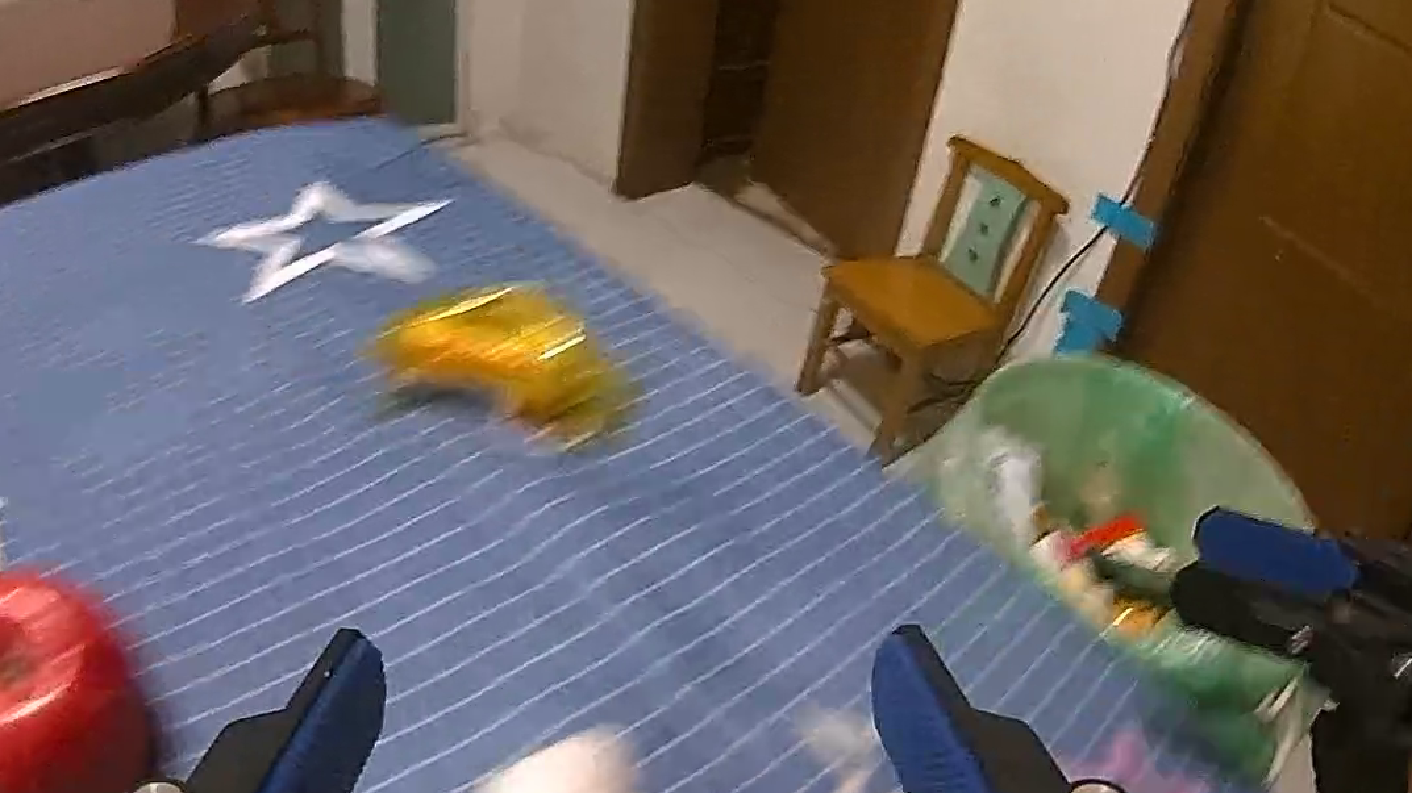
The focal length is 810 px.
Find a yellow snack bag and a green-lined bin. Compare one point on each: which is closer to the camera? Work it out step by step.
Yellow snack bag: pixel (502, 351), depth ≈ 33.2 cm
Green-lined bin: pixel (1115, 501), depth ≈ 47.9 cm
Comparison: 33.2 < 47.9
Closer to the camera: yellow snack bag
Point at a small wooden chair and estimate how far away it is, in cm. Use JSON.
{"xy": [932, 291], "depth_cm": 137.6}
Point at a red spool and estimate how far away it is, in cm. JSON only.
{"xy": [32, 705], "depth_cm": 15.8}
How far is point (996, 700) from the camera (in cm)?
25.9
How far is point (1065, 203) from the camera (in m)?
1.181
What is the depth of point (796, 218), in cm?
218.6
